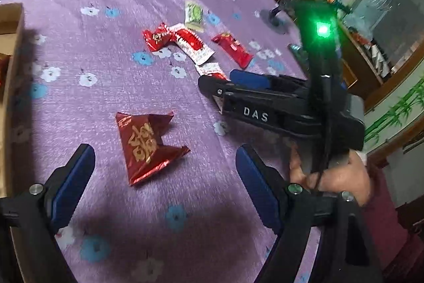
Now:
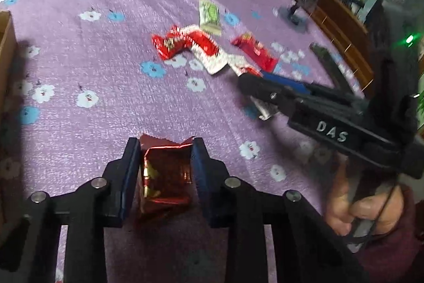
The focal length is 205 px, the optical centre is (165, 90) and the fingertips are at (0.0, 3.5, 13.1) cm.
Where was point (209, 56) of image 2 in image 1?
[195, 50]
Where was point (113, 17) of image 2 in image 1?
[110, 13]
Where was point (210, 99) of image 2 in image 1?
[189, 84]
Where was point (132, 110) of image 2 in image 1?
[124, 90]
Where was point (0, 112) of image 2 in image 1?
[13, 87]
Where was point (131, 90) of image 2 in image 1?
[124, 74]
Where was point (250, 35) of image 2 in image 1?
[228, 34]
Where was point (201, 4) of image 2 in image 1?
[187, 5]
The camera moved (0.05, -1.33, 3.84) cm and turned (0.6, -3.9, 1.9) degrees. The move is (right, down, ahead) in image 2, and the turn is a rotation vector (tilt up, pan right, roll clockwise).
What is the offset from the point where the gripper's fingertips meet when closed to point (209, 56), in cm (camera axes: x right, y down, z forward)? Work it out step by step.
Same point in image 1: (195, 50)
Lens distortion: small
Corrected for the turn = (195, 50) rotated by (-0.6, 3.9, -1.9) degrees = (208, 51)
Shift in y = 51 - 56 = -5 px, too small to triangulate
Estimated depth ~ 21.6 cm
Right of the camera = (x - centre x) * depth / focal length = (209 - 165) * 21.6 / 205 = 4.6 cm
Down from the camera = (y - centre y) * depth / focal length = (56 - 90) * 21.6 / 205 = -3.6 cm
From the fingertips = (right, down, depth) - fingertips = (4.6, -3.6, 21.6) - (0.0, 3.5, 13.1) = (4.6, -7.1, 8.5) cm
If I closed now, would that point be between the fingertips? no
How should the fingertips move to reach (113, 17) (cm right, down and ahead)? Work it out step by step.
Same point in image 1: (110, 13)
Lens distortion: small
Corrected for the turn = (110, 13) rotated by (-0.6, 3.9, -1.9) degrees = (122, 18)
Shift in x = 122 - 113 = 9 px, too small to triangulate
Estimated depth ~ 23.4 cm
Right of the camera ~ -6.4 cm
Down from the camera ~ -8.9 cm
From the fingertips = (right, down, depth) - fingertips = (-6.4, -8.9, 23.4) - (0.0, 3.5, 13.1) = (-6.4, -12.4, 10.3) cm
If I closed now, would that point be between the fingertips? no
